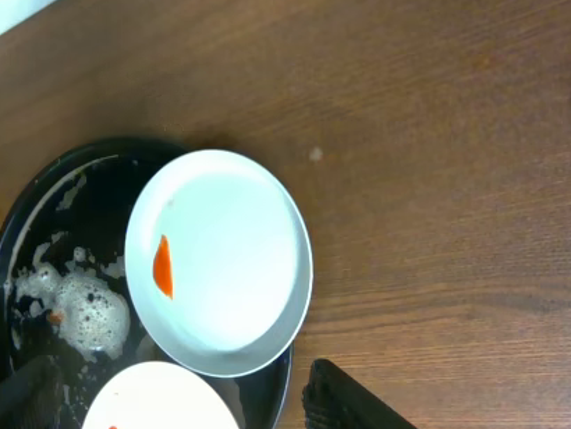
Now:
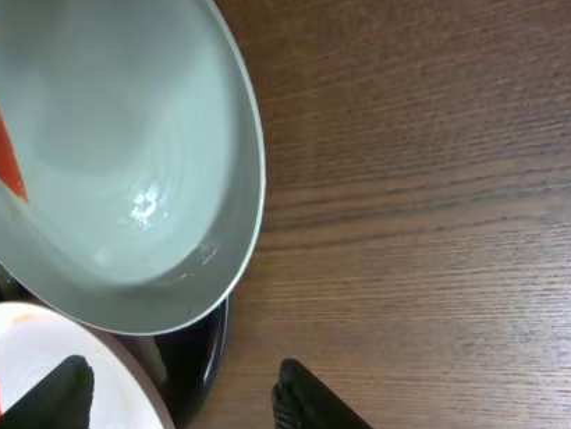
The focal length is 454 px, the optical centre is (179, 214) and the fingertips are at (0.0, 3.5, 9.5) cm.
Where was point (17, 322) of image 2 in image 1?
[150, 372]
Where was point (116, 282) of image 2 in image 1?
[217, 350]
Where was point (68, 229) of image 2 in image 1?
[192, 317]
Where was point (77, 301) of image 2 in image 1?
[191, 359]
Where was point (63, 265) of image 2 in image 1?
[186, 338]
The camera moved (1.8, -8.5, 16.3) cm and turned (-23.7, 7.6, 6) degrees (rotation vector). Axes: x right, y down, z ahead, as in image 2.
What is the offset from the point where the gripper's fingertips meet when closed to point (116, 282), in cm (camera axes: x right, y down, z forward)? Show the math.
In image 1: (217, 350)
Lens distortion: small
Without the rotation = (217, 350) rotated by (23.7, -7.6, -6) degrees = (159, 157)
Parallax in y = 157 - 282 = -125 px
Pixels from centre = 157 - 214 = -57 px
Depth = (focal length · move down - pixels from centre · move ahead) / parallax = (454 · (-8.5) - (-57) · 16.3) / (-125) = (-3859 - (-929.1)) / (-125) = -2929.9 / (-125) = 23.4 cm
Right of the camera = (x - centre x) · depth / focal length = (116 - 179) · 23.4 / 454 = -3.2 cm
Down from the camera = (y - centre y) · depth / focal length = (282 - 214) · 23.4 / 454 = 3.5 cm
From the fingertips = (right, down, depth) - fingertips = (-3.2, 3.5, 23.4) - (0.0, 3.5, 9.5) = (-3.2, 0.0, 13.9) cm
Would the fingertips close on that exact spot? no
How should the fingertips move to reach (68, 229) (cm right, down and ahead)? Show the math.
In image 1: (192, 317)
Lens distortion: small
Without the rotation = (192, 317) rotated by (23.7, -7.6, -6) degrees = (132, 128)
Parallax in y = 128 - 229 = -101 px
Pixels from centre = 128 - 214 = -86 px
Depth = (focal length · move down - pixels from centre · move ahead) / parallax = (454 · (-8.5) - (-86) · 16.3) / (-101) = (-3859 - (-1401.8)) / (-101) = -2457.2 / (-101) = 24.3 cm
Right of the camera = (x - centre x) · depth / focal length = (68 - 179) · 24.3 / 454 = -5.9 cm
Down from the camera = (y - centre y) · depth / focal length = (229 - 214) · 24.3 / 454 = 0.8 cm
From the fingertips = (right, down, depth) - fingertips = (-5.9, 0.8, 24.3) - (0.0, 3.5, 9.5) = (-5.9, -2.7, 14.8) cm
Would the fingertips close on that exact spot? no
